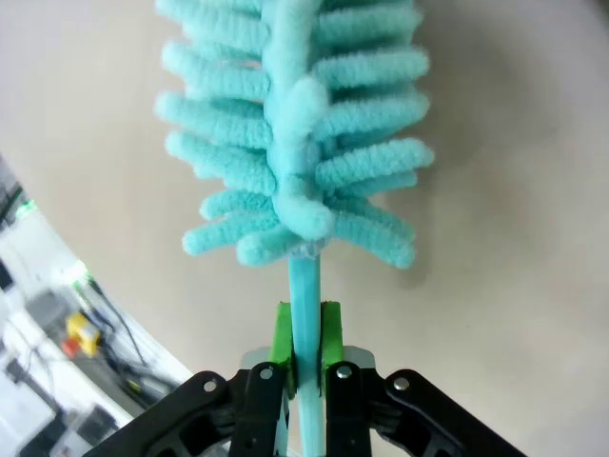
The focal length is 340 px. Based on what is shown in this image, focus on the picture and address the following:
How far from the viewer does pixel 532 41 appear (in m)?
0.121

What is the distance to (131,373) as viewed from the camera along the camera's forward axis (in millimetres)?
685

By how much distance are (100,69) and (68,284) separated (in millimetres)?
402

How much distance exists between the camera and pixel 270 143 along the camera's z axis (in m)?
0.092

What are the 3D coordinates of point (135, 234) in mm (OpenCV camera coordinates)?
(-140, 0, 263)

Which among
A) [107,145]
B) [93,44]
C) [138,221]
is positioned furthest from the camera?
[138,221]

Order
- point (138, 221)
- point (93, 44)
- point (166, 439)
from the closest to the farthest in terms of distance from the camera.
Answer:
point (166, 439) → point (93, 44) → point (138, 221)

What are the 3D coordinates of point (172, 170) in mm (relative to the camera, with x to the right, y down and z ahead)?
(-90, -44, 221)

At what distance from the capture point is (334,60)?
0.273 ft

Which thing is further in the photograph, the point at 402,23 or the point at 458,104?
the point at 458,104

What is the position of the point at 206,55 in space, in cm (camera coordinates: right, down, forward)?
(-2.9, -5.3, 8.9)

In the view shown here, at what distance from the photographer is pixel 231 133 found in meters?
0.091

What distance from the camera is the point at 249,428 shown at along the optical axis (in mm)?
79

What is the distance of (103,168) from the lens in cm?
24.1

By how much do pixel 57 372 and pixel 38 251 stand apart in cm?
50.2

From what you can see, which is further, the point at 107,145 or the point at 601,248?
the point at 107,145

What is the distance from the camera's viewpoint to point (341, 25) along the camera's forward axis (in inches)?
3.20

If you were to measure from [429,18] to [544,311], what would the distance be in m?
0.188

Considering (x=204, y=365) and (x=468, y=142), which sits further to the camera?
(x=204, y=365)

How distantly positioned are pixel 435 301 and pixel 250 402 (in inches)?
6.02

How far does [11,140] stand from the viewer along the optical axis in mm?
267

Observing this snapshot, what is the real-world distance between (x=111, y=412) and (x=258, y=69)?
2.881 ft

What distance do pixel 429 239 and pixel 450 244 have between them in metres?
0.013
